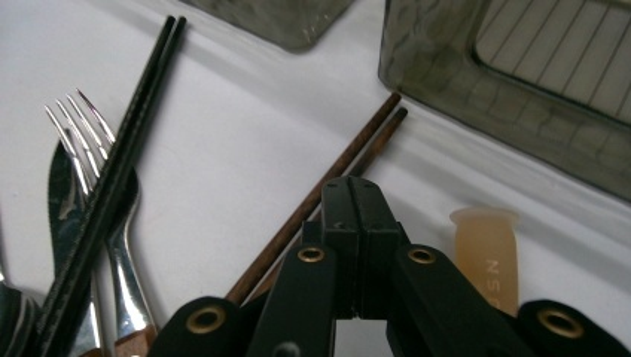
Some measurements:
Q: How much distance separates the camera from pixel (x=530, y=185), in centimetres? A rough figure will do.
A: Approximately 12 cm.
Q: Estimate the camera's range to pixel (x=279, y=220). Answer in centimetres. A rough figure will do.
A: Roughly 12 cm from the viewpoint.
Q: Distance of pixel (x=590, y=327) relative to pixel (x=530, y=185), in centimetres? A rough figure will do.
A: Somewhere around 8 cm.
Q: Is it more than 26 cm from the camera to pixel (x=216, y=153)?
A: no
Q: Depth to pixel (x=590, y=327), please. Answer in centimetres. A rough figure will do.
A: Around 5 cm.
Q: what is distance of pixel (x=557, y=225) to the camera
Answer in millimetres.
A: Pixel (x=557, y=225) sits about 114 mm away.
